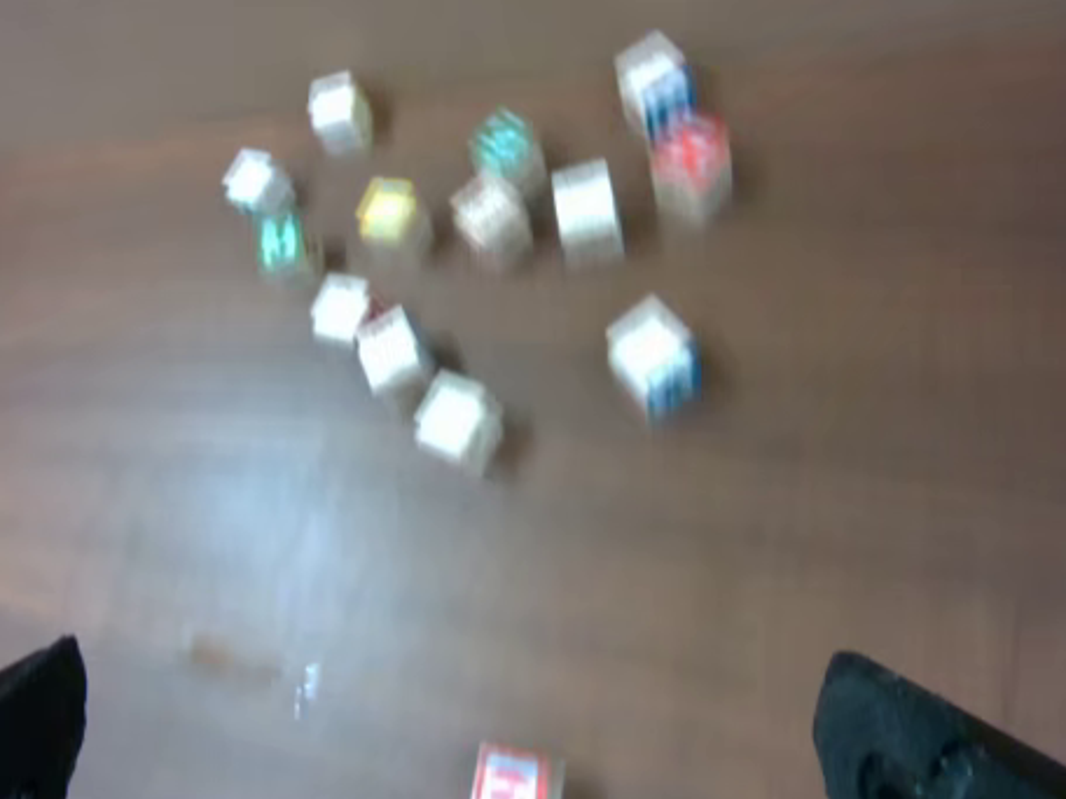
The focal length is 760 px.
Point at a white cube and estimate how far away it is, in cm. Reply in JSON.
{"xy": [461, 426], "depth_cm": 37.9}
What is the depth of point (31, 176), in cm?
67.1
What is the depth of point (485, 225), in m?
0.426
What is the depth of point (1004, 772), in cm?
6.4
